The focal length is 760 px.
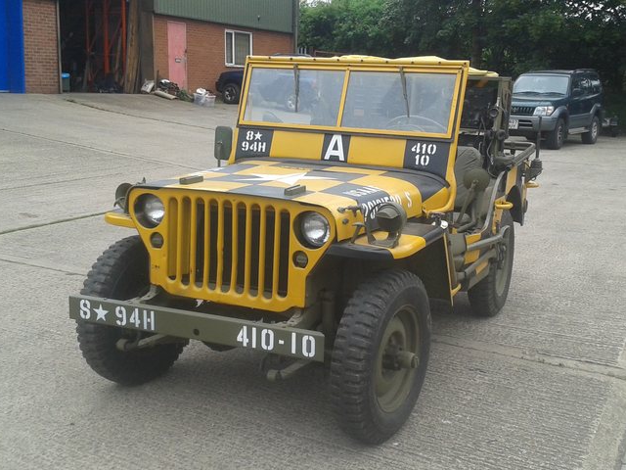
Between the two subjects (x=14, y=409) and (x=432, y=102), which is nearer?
(x=14, y=409)

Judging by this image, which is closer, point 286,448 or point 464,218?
point 286,448

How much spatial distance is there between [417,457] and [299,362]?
0.75m

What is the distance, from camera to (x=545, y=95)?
1906cm

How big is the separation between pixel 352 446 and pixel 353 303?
76 cm

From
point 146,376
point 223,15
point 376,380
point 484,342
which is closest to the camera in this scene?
point 376,380

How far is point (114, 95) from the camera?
71.5 ft

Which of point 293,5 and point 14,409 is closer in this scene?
point 14,409

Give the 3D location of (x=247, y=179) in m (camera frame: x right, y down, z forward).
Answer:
(-0.36, -0.31, 4.24)

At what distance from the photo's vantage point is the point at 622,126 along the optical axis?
24.3 m

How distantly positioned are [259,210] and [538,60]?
2280 centimetres

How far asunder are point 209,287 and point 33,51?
17609 millimetres

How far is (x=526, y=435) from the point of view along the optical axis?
4015 mm

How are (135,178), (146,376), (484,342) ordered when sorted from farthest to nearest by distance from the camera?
1. (135,178)
2. (484,342)
3. (146,376)

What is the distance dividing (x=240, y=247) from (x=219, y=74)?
75.5 ft

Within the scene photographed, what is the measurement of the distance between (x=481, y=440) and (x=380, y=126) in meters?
2.11

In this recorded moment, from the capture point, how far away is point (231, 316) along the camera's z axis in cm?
406

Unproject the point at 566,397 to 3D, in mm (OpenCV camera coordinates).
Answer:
(1502, 958, 4506)

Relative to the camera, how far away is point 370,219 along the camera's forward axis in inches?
152

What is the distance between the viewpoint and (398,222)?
3.63m

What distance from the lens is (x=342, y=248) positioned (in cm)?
356

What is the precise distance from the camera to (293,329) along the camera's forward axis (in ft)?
11.4

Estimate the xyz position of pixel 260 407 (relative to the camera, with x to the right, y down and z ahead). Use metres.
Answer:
(-0.29, 0.95, 4.21)
